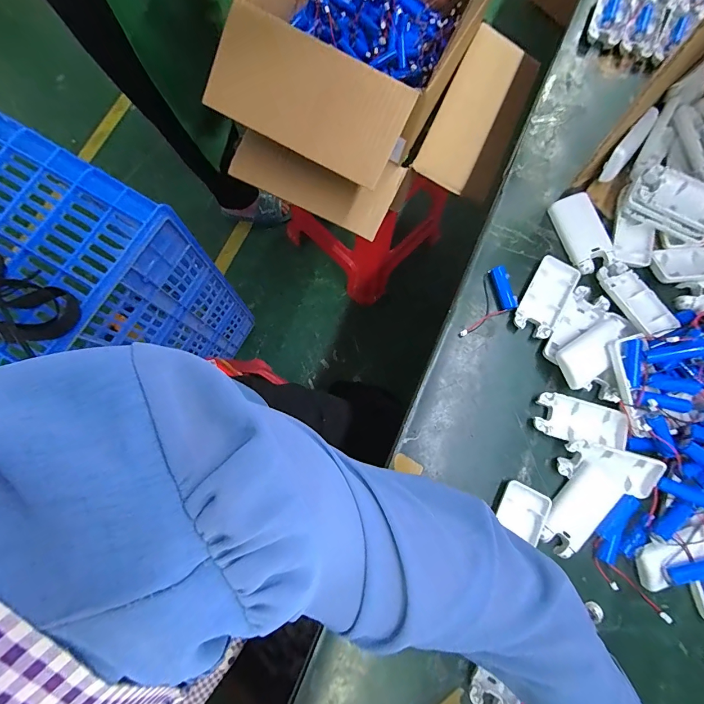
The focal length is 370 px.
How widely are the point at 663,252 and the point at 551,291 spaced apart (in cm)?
14.0

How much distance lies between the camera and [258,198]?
1.164 metres

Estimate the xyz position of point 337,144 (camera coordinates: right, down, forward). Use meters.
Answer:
(-0.021, -0.289, 0.509)

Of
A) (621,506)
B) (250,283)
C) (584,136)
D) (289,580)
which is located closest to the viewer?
(289,580)

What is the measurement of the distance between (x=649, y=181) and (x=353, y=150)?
1.148 feet

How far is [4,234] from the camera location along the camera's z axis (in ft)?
1.738

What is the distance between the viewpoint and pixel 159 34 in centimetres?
65.1

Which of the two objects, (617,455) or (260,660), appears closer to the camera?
(617,455)

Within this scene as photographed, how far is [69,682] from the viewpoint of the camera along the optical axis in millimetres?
121

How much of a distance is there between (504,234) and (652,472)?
0.298 meters

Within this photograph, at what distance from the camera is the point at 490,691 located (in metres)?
0.334

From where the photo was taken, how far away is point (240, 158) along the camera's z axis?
0.590 m

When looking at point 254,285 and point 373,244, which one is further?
point 254,285

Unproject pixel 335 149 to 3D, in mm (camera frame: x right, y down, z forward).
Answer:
(-22, -284, 512)

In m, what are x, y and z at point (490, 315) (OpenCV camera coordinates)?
(0.157, -0.042, 0.416)

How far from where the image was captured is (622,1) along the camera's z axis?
48.4 cm

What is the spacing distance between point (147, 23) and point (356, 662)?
0.969m

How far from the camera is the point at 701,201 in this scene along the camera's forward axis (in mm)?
385

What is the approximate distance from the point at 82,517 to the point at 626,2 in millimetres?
777

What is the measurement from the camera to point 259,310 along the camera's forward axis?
1168mm

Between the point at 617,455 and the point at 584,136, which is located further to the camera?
the point at 584,136

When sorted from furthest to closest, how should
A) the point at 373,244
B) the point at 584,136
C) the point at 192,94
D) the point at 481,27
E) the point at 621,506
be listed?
the point at 373,244, the point at 192,94, the point at 481,27, the point at 584,136, the point at 621,506

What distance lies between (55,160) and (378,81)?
1.582 feet
